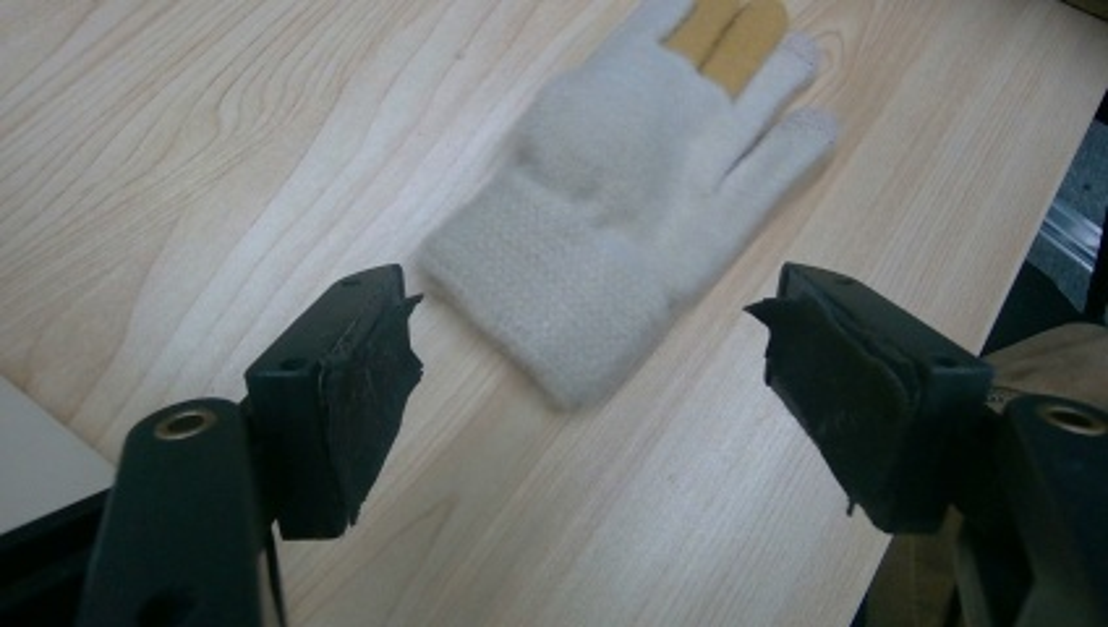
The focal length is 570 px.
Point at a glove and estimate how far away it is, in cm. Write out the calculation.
Pixel: (610, 223)
Opposite edges: (541, 91), (728, 262)
Size in pixels = √((728 − 541)² + (262 − 91)²) = 253 px
Physical size ≈ 9.2 cm
Depth = focal length × physical size ÷ size in pixels = 570 × 9.2 ÷ 253 = 20.7 cm
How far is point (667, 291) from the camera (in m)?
0.20
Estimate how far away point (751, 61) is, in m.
0.23
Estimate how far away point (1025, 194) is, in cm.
24.4
